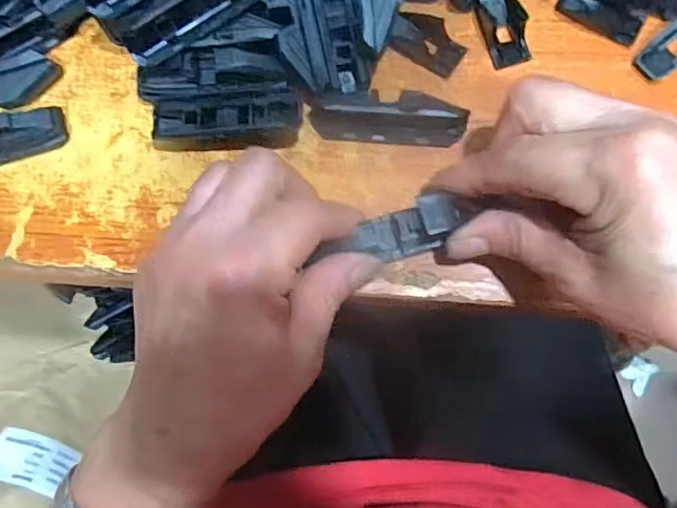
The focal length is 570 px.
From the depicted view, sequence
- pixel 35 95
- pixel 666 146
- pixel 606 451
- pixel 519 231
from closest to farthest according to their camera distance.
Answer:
pixel 666 146, pixel 519 231, pixel 35 95, pixel 606 451

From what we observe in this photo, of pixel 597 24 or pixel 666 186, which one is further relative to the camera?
pixel 597 24

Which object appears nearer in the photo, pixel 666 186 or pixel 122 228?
pixel 666 186

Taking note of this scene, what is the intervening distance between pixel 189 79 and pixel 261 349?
0.494ft

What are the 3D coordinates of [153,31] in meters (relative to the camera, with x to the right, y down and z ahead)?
(-0.087, -0.104, 0.265)

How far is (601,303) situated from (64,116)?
26.4cm

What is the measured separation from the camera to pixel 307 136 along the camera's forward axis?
0.28 m

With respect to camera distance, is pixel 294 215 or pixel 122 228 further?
pixel 122 228

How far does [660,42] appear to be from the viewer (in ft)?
0.94

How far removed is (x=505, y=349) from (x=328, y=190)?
0.826 ft

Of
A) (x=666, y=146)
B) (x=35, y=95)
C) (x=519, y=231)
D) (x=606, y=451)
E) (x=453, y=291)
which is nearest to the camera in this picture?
(x=666, y=146)

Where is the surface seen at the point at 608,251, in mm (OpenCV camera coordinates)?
(94, -1, 201)

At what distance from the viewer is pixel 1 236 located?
27.6 cm

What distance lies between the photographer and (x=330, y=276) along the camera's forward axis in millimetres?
242

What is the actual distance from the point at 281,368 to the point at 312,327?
0.02 metres

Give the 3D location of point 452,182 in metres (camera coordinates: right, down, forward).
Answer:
(0.048, -0.030, 0.243)

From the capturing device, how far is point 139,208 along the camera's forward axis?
0.912ft

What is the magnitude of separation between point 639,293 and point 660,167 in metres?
0.04

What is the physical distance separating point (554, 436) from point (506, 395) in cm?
4.4

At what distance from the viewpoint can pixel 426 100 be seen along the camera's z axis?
273 mm

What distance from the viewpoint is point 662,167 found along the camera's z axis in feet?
0.62

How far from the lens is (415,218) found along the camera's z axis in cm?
25.1

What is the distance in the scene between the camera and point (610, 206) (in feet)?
0.64
